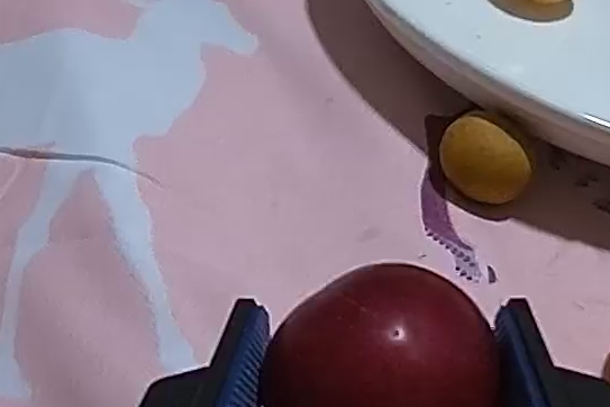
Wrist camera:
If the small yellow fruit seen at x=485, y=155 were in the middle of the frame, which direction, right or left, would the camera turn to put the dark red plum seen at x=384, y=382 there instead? left
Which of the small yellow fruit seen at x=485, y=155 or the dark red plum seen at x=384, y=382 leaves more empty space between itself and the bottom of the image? the small yellow fruit
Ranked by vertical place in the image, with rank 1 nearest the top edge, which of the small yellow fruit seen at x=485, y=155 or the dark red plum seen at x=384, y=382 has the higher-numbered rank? the dark red plum
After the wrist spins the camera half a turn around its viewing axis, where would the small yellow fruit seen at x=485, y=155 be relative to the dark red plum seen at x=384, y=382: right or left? left
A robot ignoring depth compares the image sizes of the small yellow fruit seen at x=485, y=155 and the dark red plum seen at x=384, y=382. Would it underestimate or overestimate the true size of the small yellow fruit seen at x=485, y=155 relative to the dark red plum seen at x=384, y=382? underestimate
